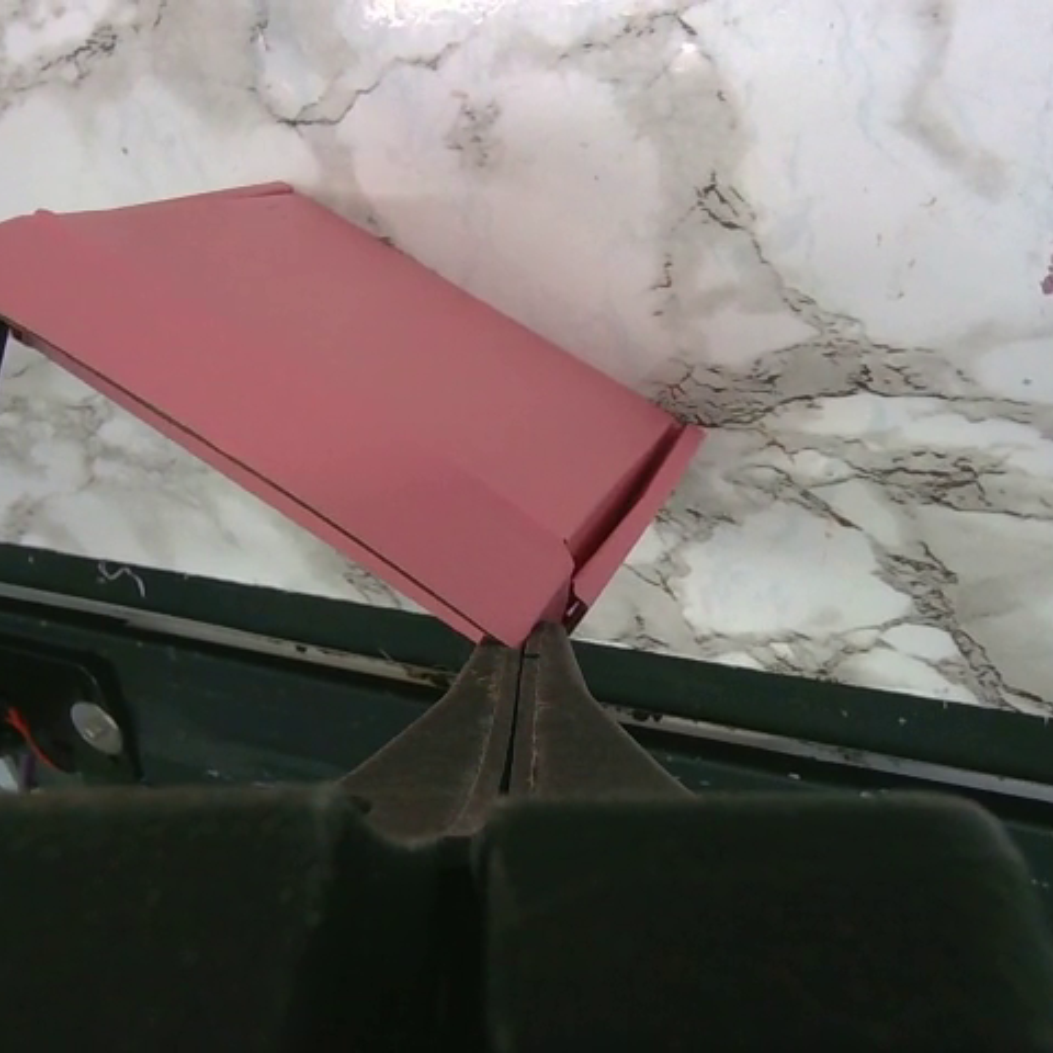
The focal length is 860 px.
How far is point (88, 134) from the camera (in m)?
0.243
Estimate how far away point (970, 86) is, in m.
0.159
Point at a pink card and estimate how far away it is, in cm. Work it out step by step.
Pixel: (413, 426)
Edge pixels: (45, 210), (622, 557)
Span in the image = √((622 − 45)² + (557 − 210)²) = 673 px
Real span ≈ 12.5 cm
Depth = focal length × real span ÷ span in the image = 860 × 12.5 ÷ 673 = 16.0 cm
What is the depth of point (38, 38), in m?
0.234
